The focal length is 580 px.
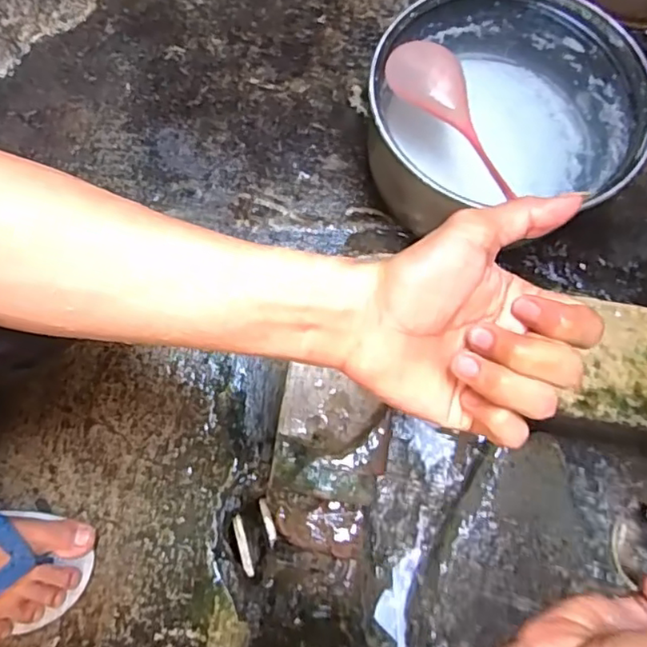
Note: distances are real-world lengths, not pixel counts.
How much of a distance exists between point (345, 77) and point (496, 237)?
480 millimetres

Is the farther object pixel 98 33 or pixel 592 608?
pixel 98 33

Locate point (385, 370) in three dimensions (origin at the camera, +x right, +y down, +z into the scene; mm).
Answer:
(27, 20, 282)

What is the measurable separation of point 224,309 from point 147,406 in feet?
1.13

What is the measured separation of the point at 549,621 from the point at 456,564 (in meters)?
0.24

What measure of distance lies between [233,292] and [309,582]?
1.263 ft

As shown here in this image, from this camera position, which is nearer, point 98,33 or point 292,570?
point 292,570

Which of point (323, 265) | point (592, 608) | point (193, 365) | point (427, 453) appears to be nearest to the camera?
point (323, 265)

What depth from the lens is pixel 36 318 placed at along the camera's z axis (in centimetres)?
25.7

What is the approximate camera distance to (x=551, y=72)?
58.5 centimetres

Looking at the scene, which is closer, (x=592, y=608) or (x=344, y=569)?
(x=592, y=608)

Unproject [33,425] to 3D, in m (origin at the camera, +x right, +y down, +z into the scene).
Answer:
(-0.288, 0.100, 0.565)

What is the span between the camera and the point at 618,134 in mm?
544

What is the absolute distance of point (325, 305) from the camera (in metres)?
0.27

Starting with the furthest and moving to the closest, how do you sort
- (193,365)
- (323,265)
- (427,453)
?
(427,453) > (193,365) > (323,265)

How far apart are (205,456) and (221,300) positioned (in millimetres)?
337

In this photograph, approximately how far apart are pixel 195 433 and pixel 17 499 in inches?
6.99

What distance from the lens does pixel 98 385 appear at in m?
0.58

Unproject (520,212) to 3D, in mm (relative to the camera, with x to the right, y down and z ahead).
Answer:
(91, -54, 279)

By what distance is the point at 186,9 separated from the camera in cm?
68.5

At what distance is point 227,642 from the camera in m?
0.53

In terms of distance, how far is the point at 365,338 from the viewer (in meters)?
0.28

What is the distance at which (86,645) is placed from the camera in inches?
20.73
